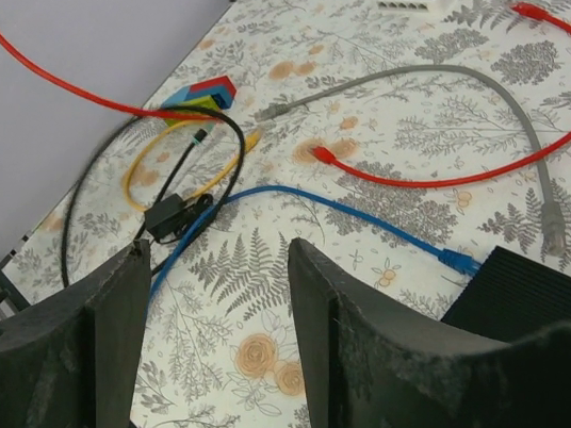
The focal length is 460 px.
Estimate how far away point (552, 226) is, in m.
0.34
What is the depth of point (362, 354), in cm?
7.2
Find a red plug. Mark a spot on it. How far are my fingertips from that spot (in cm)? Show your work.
Where the fingertips would meet: at (218, 250), depth ≈ 14.9 cm
Red plug: at (525, 7), depth ≈ 47.6 cm
Forward = object depth - fingertip depth = 47.6 - 14.9 = 32.7 cm
Right of the fingertips ≈ 31.9 cm
Down from the fingertips ≈ -21.2 cm
Distance = √(forward² + right² + down²) = √(32.7² + 31.9² + (-21.2)²) = 50.4 cm
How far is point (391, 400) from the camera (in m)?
0.06
